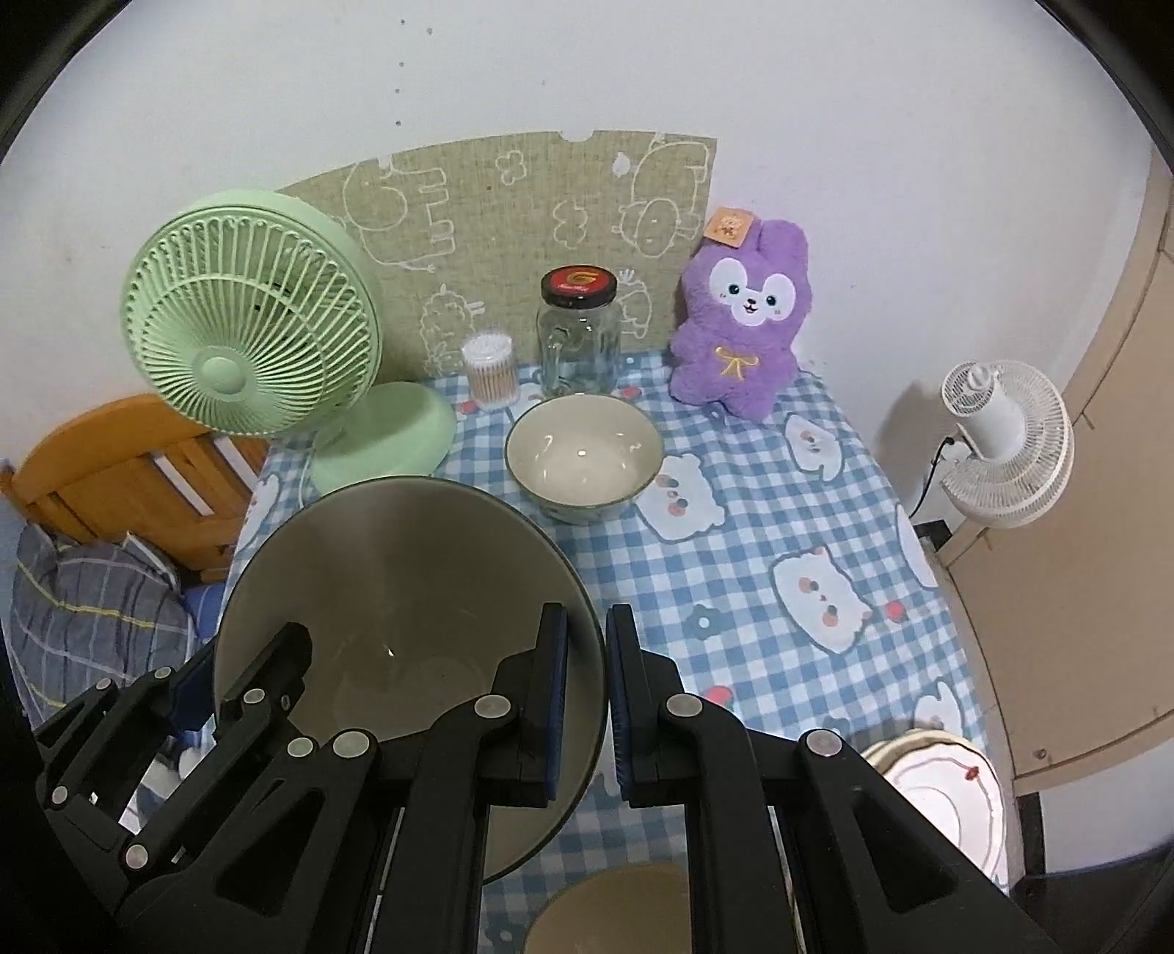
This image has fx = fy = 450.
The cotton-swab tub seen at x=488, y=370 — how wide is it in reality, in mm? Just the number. 53
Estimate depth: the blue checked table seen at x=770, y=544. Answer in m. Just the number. 0.381
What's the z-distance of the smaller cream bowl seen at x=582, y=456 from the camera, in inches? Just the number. 15.9
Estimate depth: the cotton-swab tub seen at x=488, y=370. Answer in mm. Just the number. 440
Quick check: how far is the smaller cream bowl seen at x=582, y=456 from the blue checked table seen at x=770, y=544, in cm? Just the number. 18.7
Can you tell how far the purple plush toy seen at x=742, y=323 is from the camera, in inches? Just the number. 15.9
